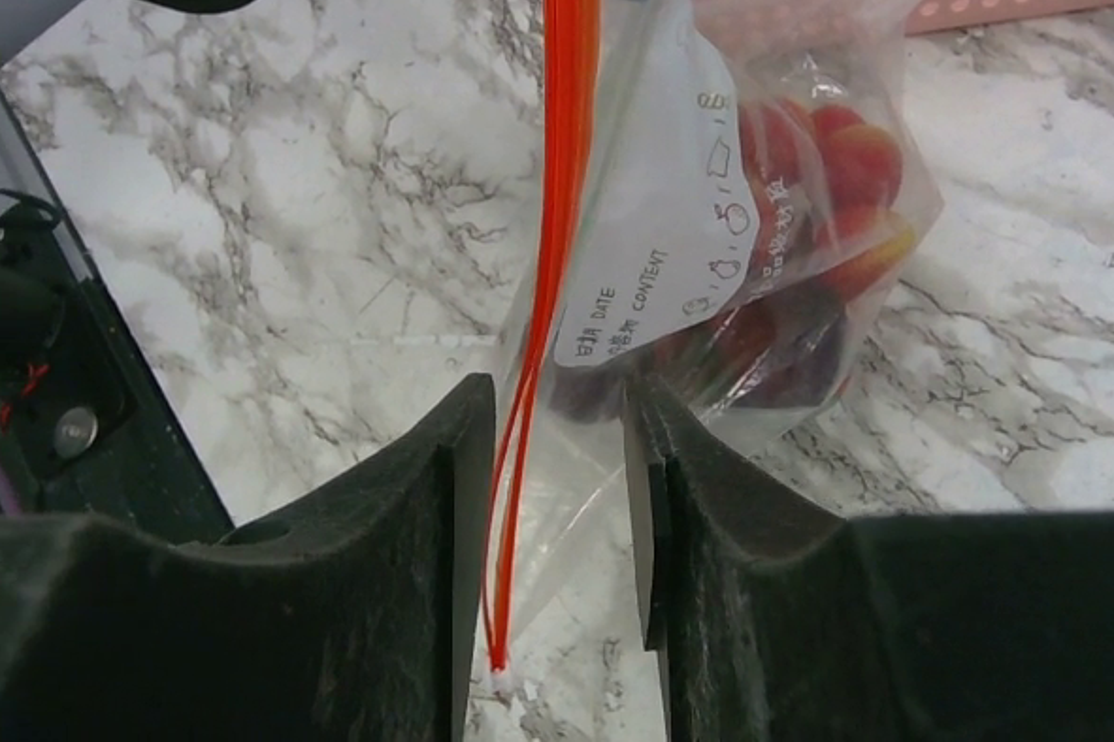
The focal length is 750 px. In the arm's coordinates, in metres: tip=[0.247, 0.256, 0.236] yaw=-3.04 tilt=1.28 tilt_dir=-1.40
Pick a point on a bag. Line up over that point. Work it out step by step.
Bag: at (760, 200)
Spot straight below the gripper: (682, 507)
Offset right in the image ≈ 0.044 m
Offset up in the image ≈ 0.062 m
Image right, in the arm's axes = (cos(yaw), sin(yaw)) = (cos(-3.04), sin(-3.04)) = (-0.995, -0.101)
Image up, in the arm's axes = (-sin(yaw), cos(yaw)) = (0.101, -0.995)
Move = offset right × image right + offset up × image up = 0.044 × (-0.995, -0.101) + 0.062 × (0.101, -0.995) = (-0.038, -0.066) m
Target = tip + move = (0.247, 0.256) + (-0.038, -0.066) = (0.209, 0.190) m
Length of the move = √((-0.038)² + (-0.066)²) = 0.076 m
Lined up already (within 0.02 m)? 0.076 ≥ 0.02, so no
